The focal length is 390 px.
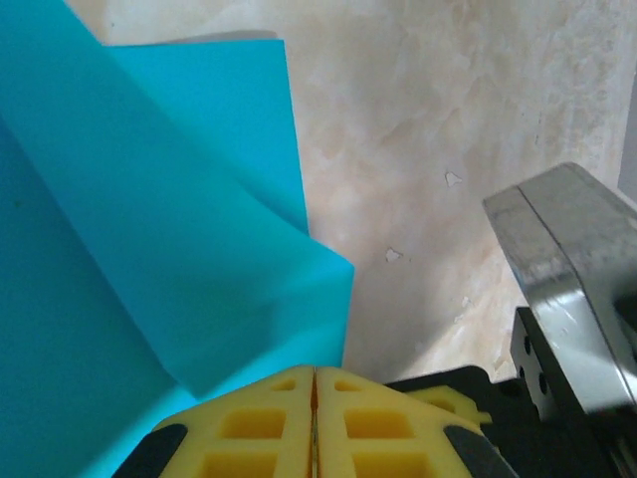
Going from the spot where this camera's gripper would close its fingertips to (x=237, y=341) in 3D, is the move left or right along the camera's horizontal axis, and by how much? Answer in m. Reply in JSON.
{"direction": "left", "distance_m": 0.019}

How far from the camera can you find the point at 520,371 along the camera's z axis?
14.0 centimetres

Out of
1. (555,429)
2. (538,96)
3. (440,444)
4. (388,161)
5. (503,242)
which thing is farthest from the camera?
(538,96)

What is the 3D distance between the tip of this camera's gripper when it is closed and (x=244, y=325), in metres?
0.023

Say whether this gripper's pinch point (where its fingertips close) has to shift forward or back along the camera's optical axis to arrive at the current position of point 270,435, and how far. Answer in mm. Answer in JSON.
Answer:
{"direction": "back", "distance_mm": 20}

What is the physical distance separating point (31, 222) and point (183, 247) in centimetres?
2.7

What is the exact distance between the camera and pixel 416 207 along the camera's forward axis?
0.529 feet

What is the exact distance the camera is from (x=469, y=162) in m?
0.188

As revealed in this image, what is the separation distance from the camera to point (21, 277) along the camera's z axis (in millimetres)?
68

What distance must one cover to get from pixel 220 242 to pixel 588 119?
371 mm

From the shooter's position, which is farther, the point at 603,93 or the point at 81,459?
the point at 603,93

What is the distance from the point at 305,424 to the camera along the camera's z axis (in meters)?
0.065

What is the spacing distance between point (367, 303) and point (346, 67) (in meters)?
0.082

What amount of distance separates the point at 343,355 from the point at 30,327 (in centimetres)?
10.0

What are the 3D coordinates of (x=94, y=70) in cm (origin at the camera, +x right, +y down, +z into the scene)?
(-4.0, -3.1, 7.0)

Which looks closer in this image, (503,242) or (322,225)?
(503,242)

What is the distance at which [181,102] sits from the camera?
8.4 centimetres

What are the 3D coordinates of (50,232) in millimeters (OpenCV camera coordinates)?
(-47, -2, 70)

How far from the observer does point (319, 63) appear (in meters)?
0.111

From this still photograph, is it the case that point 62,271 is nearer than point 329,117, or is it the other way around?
point 62,271

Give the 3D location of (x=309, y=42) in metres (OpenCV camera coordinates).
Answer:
(-0.001, -0.055, 0.107)

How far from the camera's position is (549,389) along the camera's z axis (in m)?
0.112

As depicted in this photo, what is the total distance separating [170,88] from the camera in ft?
0.268

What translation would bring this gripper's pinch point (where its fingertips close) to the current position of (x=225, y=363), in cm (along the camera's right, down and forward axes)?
(-2.2, -0.4, 0.2)

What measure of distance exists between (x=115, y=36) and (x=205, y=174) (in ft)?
0.102

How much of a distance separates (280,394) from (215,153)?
0.054 m

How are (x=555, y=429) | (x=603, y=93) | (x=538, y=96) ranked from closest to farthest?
(x=555, y=429)
(x=538, y=96)
(x=603, y=93)
